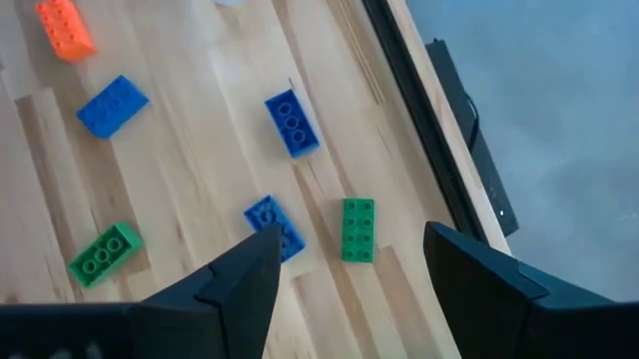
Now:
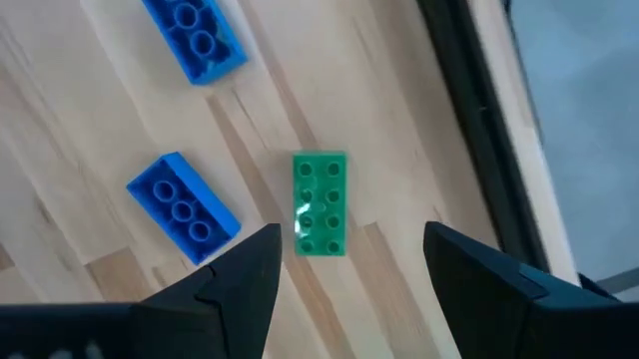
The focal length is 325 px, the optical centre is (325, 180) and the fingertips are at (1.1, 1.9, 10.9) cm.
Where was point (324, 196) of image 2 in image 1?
[361, 222]
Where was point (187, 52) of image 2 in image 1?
[289, 140]
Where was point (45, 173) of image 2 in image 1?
[187, 207]
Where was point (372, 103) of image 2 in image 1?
[388, 172]
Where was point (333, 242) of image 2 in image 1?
[366, 251]
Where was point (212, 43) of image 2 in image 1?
[303, 136]
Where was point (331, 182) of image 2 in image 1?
[366, 214]
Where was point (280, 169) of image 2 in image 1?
[333, 213]
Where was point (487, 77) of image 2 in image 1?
[451, 157]
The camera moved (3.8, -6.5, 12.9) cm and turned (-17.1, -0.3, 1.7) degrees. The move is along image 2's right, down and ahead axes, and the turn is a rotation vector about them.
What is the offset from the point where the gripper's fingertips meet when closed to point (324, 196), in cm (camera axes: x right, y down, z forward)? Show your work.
Match in image 1: (361, 222)
Lens distortion: small
With the camera's turn undone = (361, 222) rotated by (17.1, 0.3, -1.7) degrees = (363, 123)
Disparity in y = 123 - 196 = -73 px
Pixels from centre = 123 - 180 = -57 px
Depth = (focal length × move down - pixels from centre × move ahead) / disparity = (325 × (-6.5) - (-57) × 12.9) / (-73) = (-2112.5 - (-735.3)) / (-73) = -1377.2 / (-73) = 18.9 cm
Right of the camera = (x - centre x) × depth / focal length = (324 - 325) × 18.9 / 325 = -0.1 cm
Down from the camera = (y - centre y) × depth / focal length = (196 - 180) × 18.9 / 325 = 0.9 cm
Offset = (right, down, depth) - fingertips = (-0.1, 0.9, 18.9) - (1.1, 1.9, 10.9) = (-1.2, -1.0, 8.0) cm
Would the fingertips close on that exact spot? no
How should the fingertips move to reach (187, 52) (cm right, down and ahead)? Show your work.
Match in image 1: (289, 140)
Lens distortion: small
With the camera's turn undone = (289, 140) rotated by (17.1, 0.3, -1.7) degrees = (285, 36)
Disparity in x = 285 - 187 = 98 px
Pixels from centre = 285 - 325 = -40 px
Depth = (focal length × move right - pixels from centre × move ahead) / disparity = (325 × 3.8 - (-40) × 12.9) / 98 = (1235 - (-516)) / 98 = 1751 / 98 = 17.9 cm
Right of the camera = (x - centre x) × depth / focal length = (187 - 325) × 17.9 / 325 = -7.6 cm
Down from the camera = (y - centre y) × depth / focal length = (52 - 180) × 17.9 / 325 = -7.0 cm
Offset = (right, down, depth) - fingertips = (-7.6, -7.0, 17.9) - (1.1, 1.9, 10.9) = (-8.7, -8.9, 7.0) cm
Would the fingertips close on that exact spot? no
